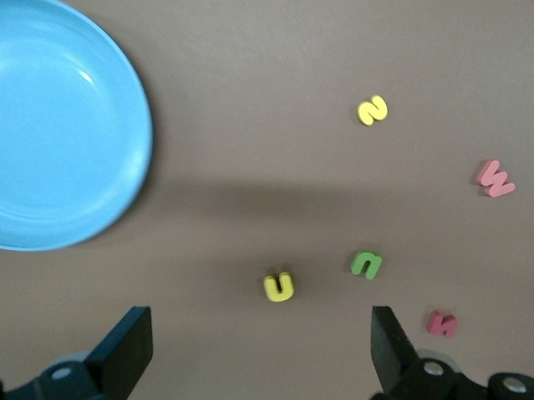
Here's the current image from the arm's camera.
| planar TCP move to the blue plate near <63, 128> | 170 millimetres to the left; 87 millimetres up. |
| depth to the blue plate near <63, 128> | 301 millimetres. |
